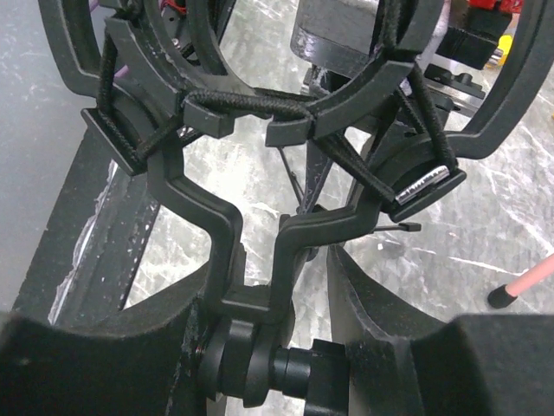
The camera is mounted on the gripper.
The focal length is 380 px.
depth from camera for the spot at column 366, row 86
7.1 cm.

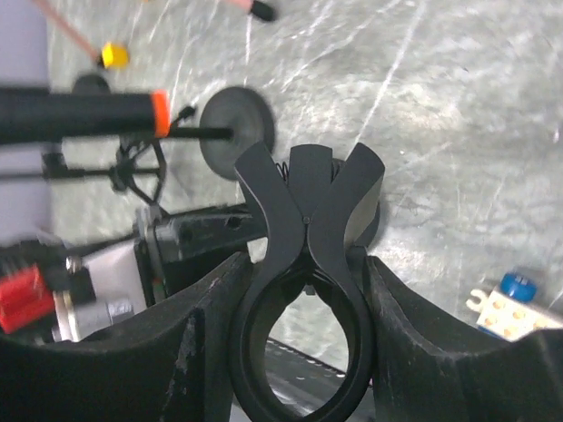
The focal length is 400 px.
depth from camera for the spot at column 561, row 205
29.3 cm.

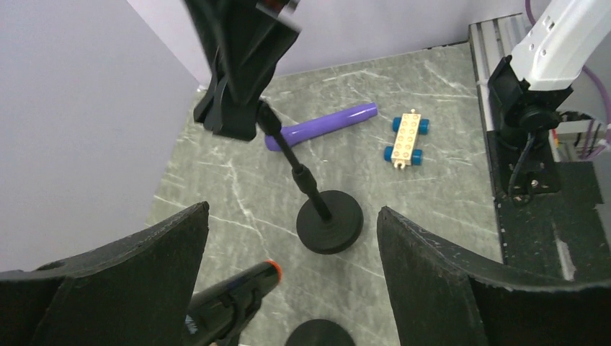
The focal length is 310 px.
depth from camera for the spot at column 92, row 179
61.7 cm.

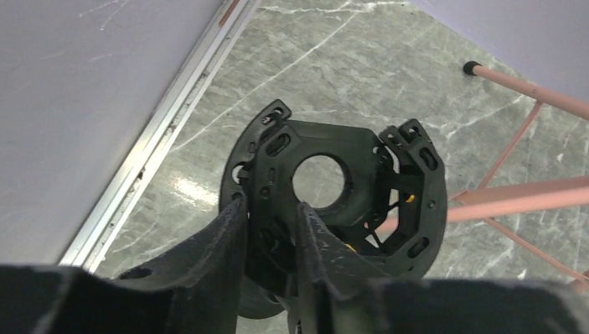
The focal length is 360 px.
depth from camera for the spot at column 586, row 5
43.9 cm.

